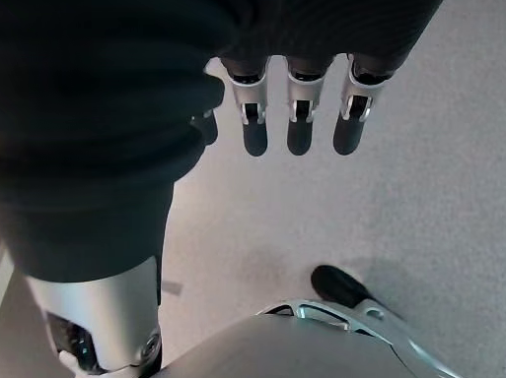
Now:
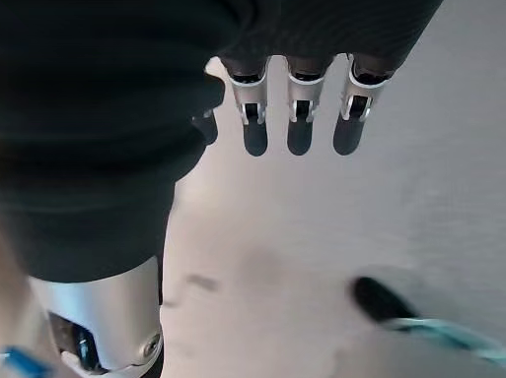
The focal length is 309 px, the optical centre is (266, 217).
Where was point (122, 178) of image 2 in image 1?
on the gripper
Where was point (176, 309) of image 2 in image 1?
hidden
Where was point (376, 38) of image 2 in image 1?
on the gripper
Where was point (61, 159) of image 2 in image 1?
on the gripper
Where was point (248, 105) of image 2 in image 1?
on the gripper
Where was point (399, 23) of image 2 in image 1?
on the gripper
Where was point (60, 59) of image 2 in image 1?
on the gripper
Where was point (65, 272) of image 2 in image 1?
on the gripper
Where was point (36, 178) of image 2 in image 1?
on the gripper
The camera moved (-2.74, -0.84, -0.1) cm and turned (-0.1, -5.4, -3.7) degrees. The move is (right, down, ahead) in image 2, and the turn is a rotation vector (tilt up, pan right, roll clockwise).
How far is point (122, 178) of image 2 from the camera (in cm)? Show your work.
Same point in image 1: it moves with the camera, so can't triangulate
Estimated depth ≈ 6.7 cm
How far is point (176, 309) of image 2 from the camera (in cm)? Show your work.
Same point in image 1: hidden, so can't triangulate
Estimated depth ≈ 74.3 cm
